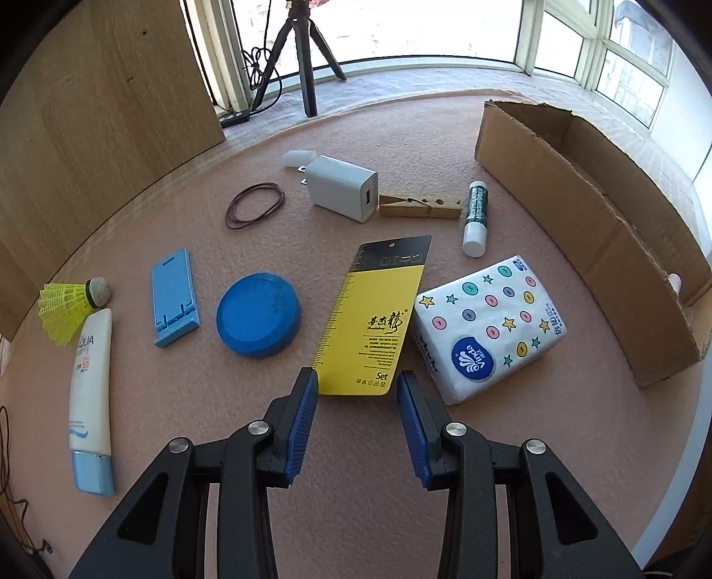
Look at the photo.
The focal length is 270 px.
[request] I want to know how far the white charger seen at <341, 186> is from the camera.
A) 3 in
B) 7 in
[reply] B
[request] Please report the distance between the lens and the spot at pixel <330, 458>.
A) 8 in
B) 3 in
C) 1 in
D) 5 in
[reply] D
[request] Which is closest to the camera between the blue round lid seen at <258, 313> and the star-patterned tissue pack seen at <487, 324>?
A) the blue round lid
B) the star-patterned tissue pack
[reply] B
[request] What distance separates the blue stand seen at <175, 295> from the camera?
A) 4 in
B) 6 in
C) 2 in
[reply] B
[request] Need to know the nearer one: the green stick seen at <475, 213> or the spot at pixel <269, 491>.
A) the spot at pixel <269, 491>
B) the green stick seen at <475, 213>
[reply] A
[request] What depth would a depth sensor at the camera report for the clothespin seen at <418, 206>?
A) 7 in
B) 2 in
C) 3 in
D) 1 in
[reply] A
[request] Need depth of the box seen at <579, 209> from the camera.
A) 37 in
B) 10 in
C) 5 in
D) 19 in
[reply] C
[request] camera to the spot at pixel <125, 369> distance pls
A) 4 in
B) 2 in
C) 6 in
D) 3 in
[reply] C
